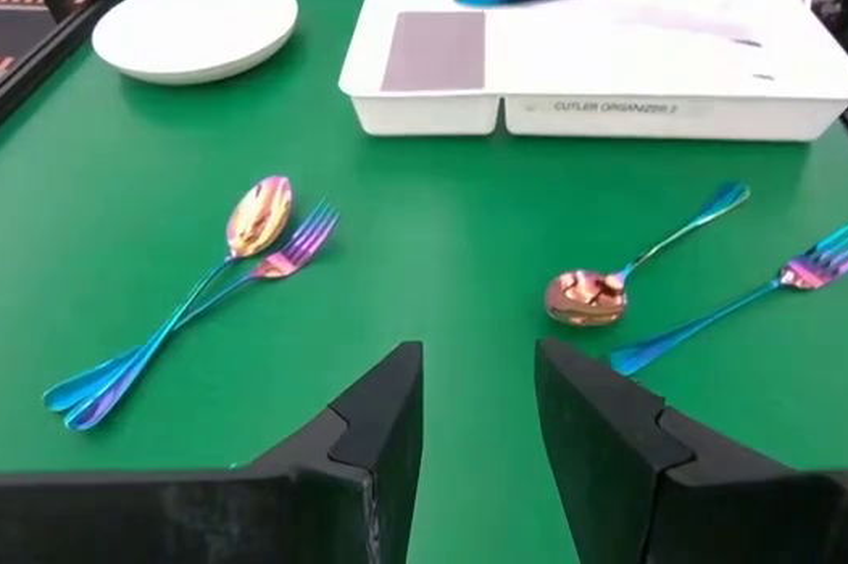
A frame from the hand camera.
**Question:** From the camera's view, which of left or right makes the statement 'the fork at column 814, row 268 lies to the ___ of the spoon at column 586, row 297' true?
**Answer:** right

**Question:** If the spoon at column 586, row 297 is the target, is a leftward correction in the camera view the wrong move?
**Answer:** yes

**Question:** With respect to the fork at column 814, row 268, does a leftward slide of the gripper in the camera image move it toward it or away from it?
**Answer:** away from it

